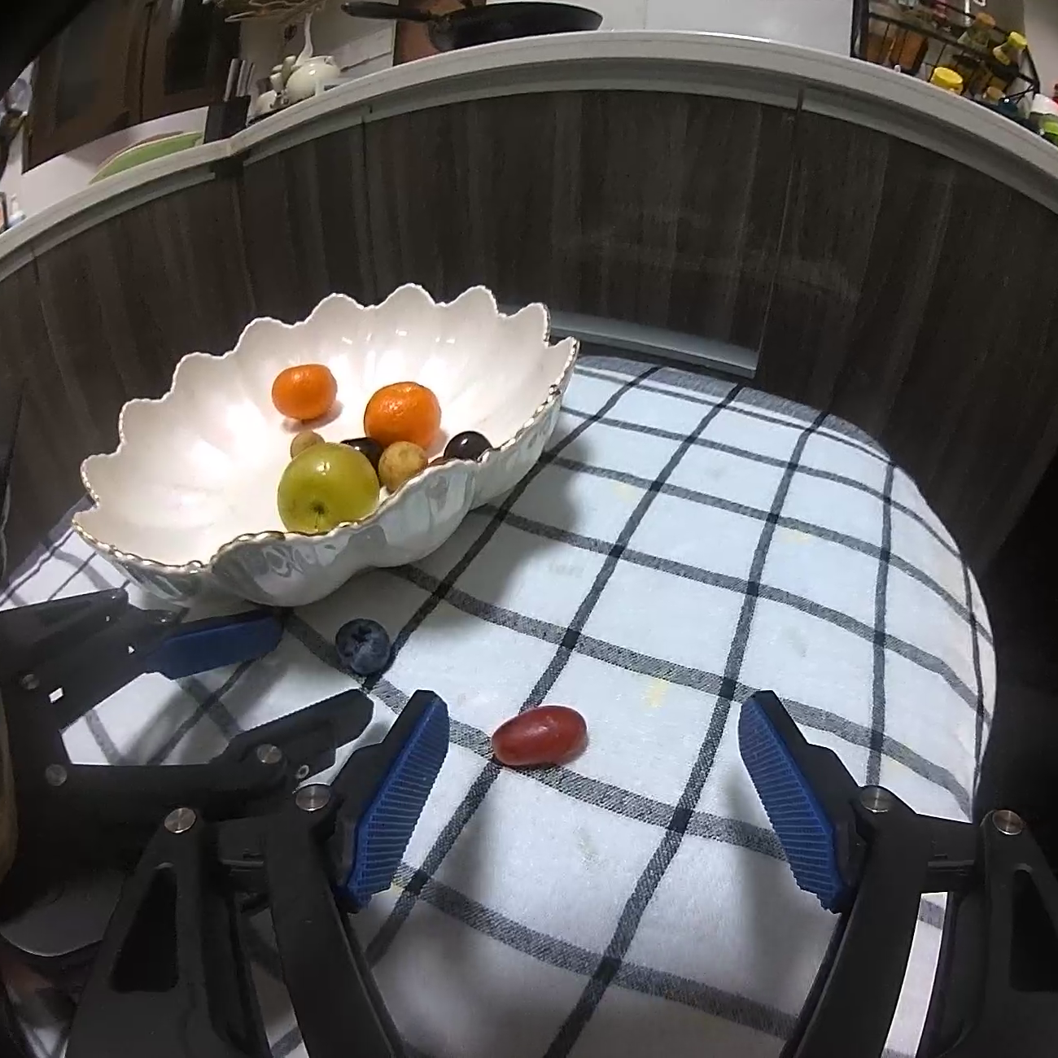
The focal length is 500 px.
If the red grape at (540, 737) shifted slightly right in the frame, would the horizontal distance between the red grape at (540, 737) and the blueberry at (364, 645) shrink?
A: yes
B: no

B

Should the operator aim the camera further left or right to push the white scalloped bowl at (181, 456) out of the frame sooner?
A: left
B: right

B

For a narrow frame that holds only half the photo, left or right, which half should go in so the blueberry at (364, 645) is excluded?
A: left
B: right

B

